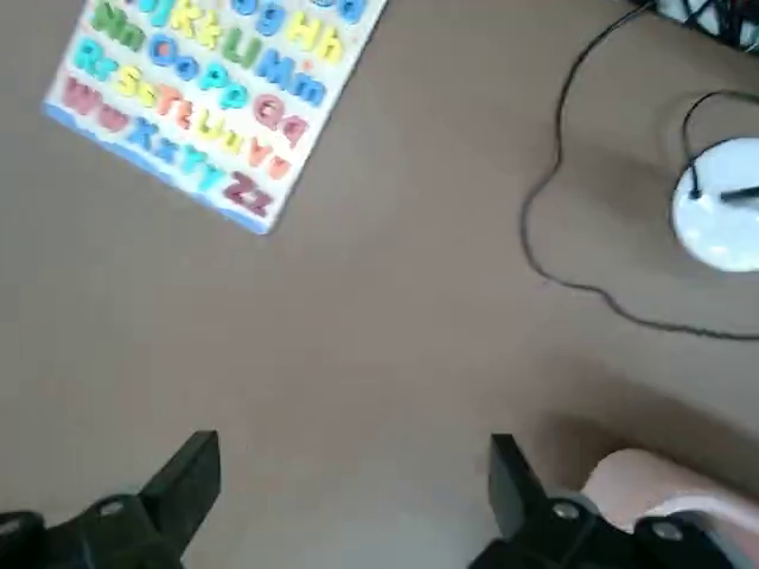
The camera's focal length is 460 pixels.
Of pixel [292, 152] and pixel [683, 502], pixel [292, 152] is lower.
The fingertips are 37.9 cm off the work surface.
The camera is 52.6 cm above the work surface.
